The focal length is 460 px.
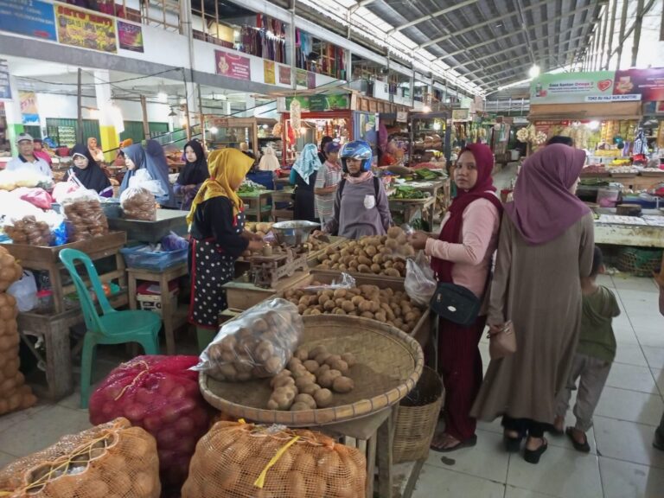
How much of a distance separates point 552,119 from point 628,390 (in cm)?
549

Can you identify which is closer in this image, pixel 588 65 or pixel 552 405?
pixel 552 405

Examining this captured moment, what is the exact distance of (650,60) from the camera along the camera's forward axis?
1439 cm

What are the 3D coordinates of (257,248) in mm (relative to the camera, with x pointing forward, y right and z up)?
(3115, -507, 3)

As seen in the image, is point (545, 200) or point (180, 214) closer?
point (545, 200)

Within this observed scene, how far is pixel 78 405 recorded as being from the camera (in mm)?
3123

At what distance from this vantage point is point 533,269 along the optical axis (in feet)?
7.48

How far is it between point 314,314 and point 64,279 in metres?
2.22

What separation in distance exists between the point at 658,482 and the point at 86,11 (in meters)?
9.47

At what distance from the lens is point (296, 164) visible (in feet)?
20.6

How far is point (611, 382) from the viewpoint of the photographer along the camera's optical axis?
130 inches

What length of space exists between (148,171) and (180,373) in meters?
4.64

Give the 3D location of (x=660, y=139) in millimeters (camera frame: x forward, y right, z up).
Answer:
(10305, 7359, 2453)

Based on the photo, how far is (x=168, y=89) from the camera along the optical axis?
1468cm

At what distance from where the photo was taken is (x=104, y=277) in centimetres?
355

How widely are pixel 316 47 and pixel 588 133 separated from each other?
10.2 meters

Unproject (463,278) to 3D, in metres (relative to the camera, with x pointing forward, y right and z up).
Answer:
(2.47, 0.71, -0.16)

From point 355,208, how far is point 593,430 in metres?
2.38

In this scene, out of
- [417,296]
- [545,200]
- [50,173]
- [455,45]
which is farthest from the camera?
[455,45]

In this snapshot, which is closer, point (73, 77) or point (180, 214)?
point (180, 214)

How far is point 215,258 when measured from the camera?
124 inches

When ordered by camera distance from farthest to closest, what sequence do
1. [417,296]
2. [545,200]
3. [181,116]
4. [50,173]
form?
1. [181,116]
2. [50,173]
3. [417,296]
4. [545,200]

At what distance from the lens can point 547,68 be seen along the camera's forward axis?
3338 cm
